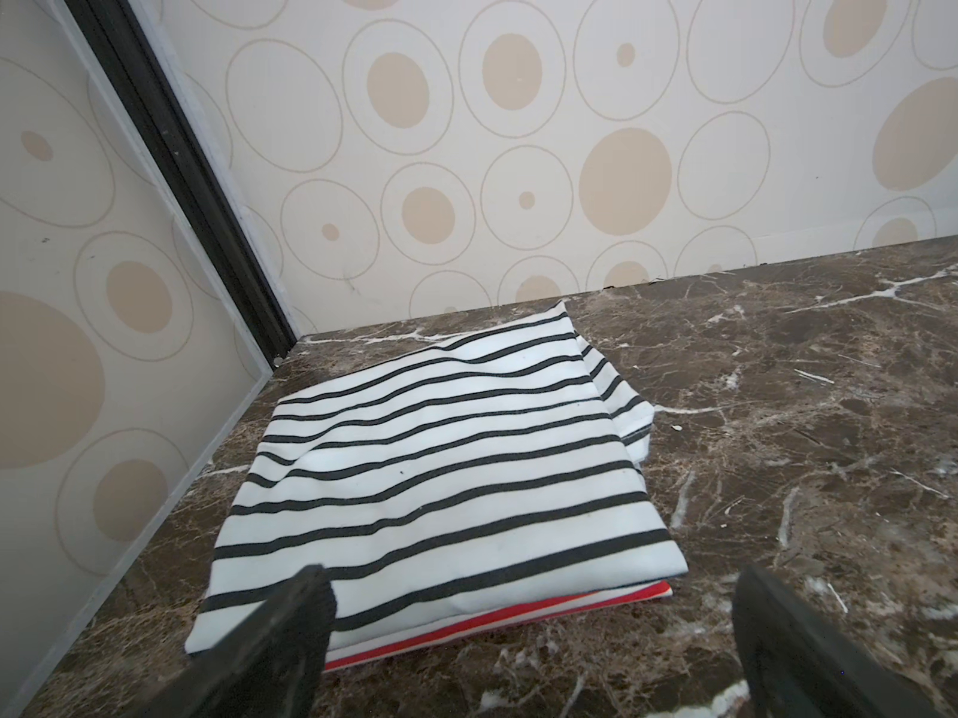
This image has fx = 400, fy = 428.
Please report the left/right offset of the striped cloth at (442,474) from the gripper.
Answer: For the striped cloth at (442,474): 4.7 cm to the left.
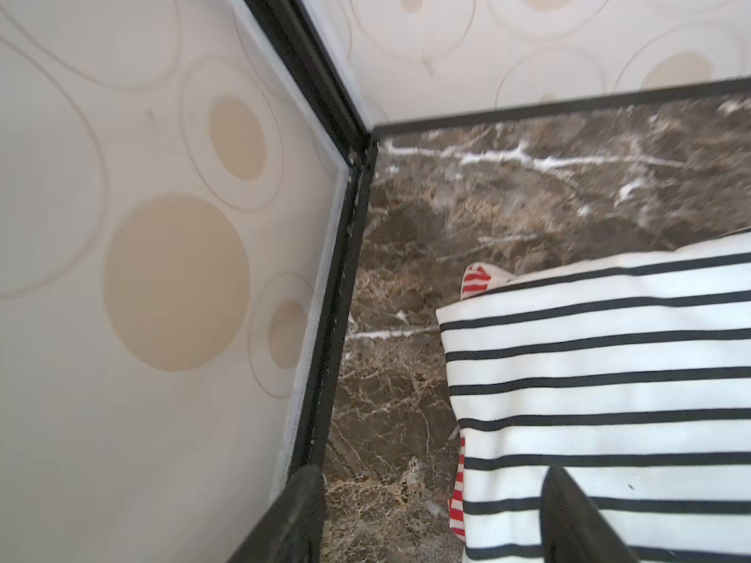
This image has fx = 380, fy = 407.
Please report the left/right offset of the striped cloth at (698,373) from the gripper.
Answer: For the striped cloth at (698,373): 13.8 cm to the right.
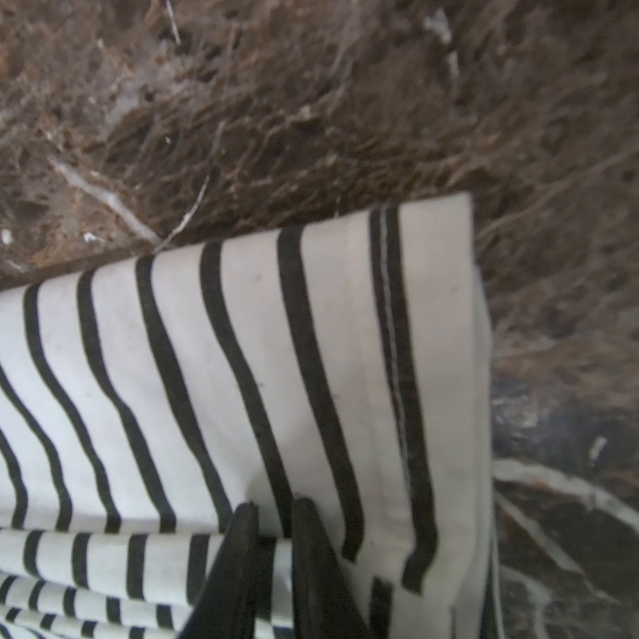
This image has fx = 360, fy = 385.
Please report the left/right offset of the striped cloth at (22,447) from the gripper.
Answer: For the striped cloth at (22,447): 8.0 cm to the left.
